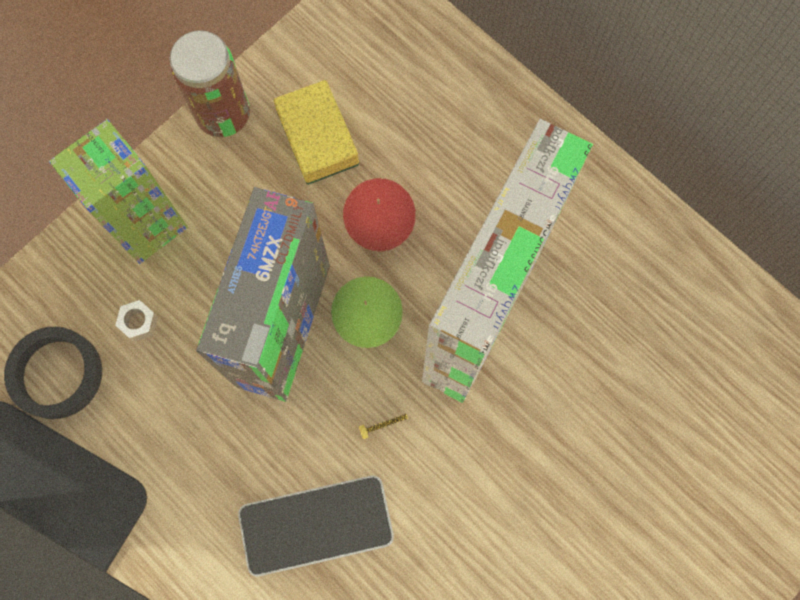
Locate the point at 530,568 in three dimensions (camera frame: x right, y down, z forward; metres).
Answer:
(0.140, 0.289, 0.985)

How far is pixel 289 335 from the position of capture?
93.6cm

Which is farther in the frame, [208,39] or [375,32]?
[375,32]

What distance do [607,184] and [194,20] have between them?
119.2cm

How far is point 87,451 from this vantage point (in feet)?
3.309

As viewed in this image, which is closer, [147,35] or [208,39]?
[208,39]

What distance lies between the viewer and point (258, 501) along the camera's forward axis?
997 millimetres

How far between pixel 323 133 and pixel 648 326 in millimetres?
438

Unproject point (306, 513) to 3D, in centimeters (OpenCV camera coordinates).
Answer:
(-10.1, 23.1, 99.2)

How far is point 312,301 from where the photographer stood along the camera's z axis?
3.335 ft

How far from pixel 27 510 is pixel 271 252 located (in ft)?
1.367

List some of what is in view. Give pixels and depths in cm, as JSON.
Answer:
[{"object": "nut", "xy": [128, 313], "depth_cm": 104.3}]

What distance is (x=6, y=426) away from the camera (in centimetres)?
101.5

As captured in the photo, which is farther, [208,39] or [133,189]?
[208,39]

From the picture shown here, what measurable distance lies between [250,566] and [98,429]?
23.0 centimetres

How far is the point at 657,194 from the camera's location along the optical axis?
109.2cm

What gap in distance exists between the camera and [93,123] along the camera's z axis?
6.218ft

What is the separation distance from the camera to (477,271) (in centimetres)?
76.9
